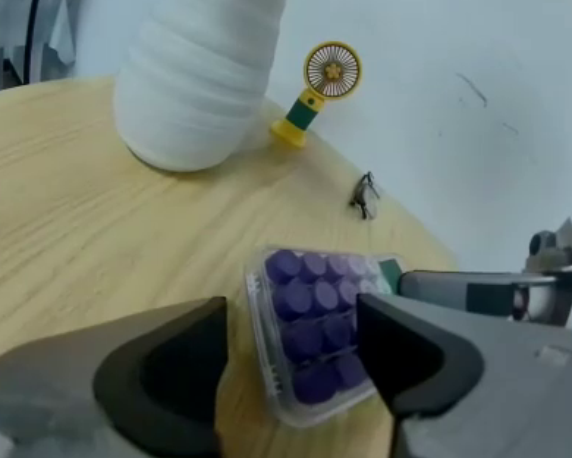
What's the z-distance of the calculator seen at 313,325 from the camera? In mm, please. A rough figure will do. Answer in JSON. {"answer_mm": 100}
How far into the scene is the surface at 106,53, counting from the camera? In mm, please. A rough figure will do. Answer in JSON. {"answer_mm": 388}
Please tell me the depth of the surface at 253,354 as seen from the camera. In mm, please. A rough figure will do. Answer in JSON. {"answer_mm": 117}
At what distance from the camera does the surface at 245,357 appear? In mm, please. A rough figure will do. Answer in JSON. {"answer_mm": 117}
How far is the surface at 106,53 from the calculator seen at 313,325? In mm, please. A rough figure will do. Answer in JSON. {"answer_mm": 783}
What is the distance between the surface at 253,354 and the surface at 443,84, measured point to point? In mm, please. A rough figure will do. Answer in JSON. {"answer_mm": 428}
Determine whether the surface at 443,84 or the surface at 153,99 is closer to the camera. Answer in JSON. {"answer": "surface at 153,99"}
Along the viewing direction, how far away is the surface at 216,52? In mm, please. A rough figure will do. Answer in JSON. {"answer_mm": 82}
